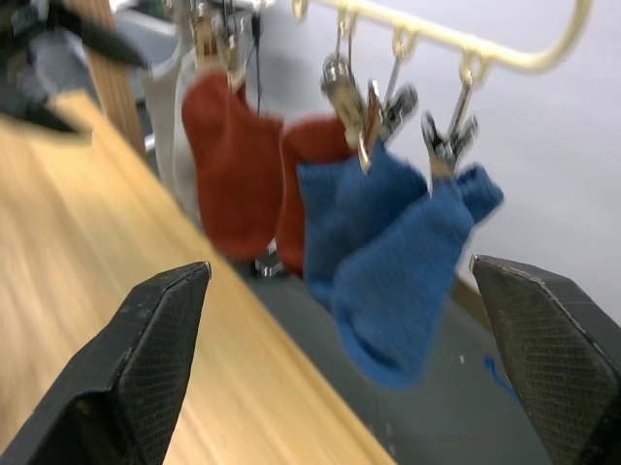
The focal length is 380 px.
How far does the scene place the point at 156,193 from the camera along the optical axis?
1.433 ft

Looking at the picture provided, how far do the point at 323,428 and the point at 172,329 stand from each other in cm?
24.3

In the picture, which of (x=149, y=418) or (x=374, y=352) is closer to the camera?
(x=149, y=418)

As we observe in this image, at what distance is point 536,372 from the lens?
3.02 inches

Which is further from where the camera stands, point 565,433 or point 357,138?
point 357,138

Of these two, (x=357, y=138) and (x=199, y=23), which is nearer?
(x=357, y=138)

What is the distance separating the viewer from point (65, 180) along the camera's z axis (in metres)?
0.447

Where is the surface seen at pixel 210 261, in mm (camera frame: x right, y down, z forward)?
(-103, 31, 376)

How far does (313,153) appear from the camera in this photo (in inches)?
9.89

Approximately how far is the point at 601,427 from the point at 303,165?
0.219 meters

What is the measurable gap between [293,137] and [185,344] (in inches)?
7.43

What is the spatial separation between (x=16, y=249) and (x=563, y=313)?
457mm

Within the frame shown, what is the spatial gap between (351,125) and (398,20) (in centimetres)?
5.9

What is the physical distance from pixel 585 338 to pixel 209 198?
33.3 centimetres

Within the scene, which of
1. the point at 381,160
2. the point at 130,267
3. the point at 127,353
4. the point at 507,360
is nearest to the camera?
the point at 127,353

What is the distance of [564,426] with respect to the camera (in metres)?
0.069

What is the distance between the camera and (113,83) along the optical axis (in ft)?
1.768

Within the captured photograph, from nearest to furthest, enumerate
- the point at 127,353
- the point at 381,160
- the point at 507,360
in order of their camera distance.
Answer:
the point at 127,353 < the point at 507,360 < the point at 381,160

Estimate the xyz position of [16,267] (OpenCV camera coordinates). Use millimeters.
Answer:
(-285, 36, 357)

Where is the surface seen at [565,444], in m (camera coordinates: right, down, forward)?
(0.045, 0.039, 0.068)

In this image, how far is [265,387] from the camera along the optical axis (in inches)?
11.79

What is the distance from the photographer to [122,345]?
2.49 inches

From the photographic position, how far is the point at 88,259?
36.8 centimetres
